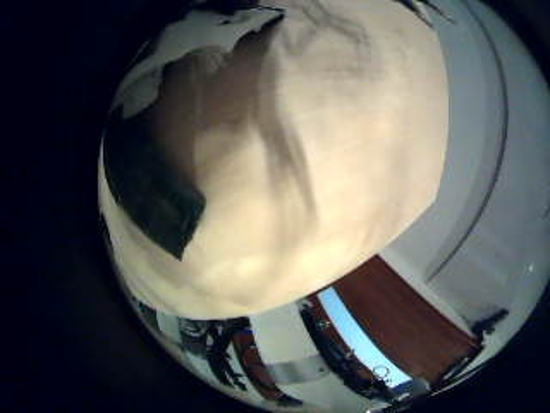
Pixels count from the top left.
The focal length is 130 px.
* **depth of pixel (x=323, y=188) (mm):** 84
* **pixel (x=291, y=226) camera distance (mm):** 83
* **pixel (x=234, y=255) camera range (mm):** 69
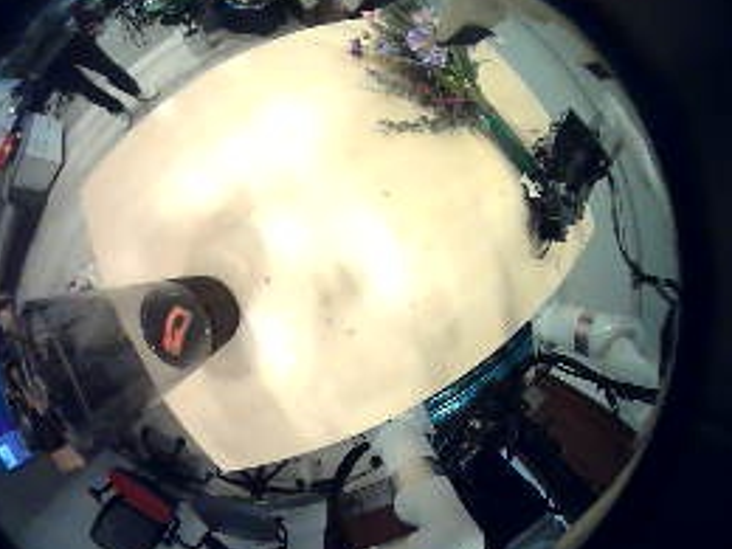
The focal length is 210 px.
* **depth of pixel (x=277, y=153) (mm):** 278
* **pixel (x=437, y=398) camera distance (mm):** 418
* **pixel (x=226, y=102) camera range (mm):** 252
